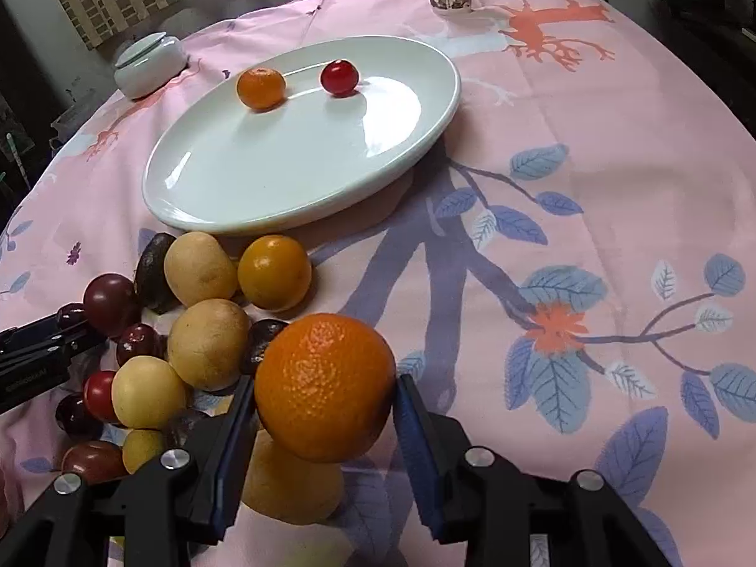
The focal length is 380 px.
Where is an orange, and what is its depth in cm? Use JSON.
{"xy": [325, 381], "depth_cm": 10.1}
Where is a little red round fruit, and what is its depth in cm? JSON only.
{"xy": [100, 383], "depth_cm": 17.2}
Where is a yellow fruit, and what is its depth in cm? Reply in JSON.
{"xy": [294, 490], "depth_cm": 11.3}
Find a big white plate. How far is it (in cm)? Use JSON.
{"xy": [231, 167], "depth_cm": 28.5}
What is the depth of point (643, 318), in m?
0.12
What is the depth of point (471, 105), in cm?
24.5
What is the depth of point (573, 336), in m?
0.14
